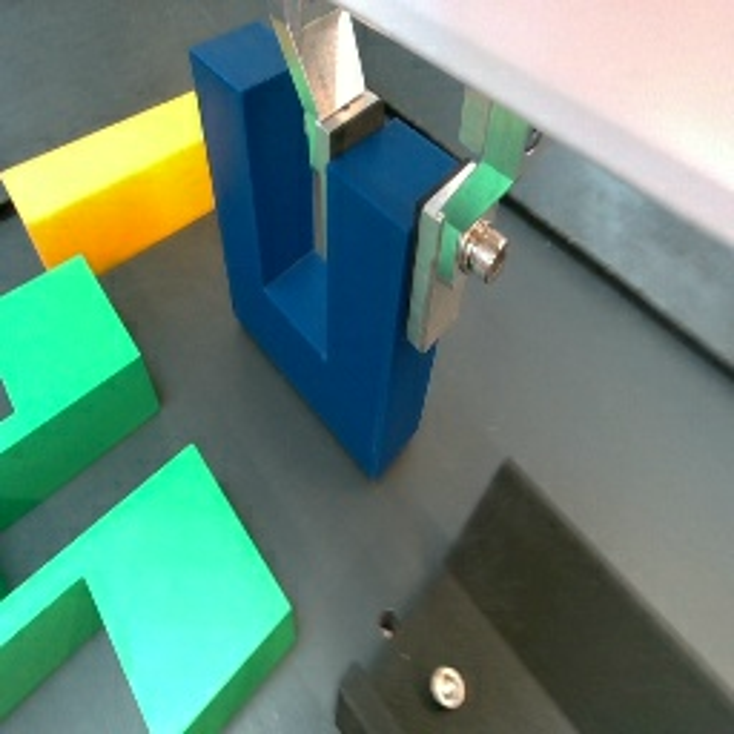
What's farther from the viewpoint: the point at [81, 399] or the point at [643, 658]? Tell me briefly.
The point at [81, 399] is the farther one.
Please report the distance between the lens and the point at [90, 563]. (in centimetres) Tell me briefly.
Looks like 14.3cm.
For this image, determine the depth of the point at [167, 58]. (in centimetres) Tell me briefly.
That's 30.0cm.
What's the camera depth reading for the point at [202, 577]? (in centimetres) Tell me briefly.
The camera is 14.3cm from the point at [202, 577].
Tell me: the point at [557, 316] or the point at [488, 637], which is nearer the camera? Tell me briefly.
It's the point at [488, 637].
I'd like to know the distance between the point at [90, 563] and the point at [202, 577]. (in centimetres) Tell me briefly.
Estimated: 3.6cm.
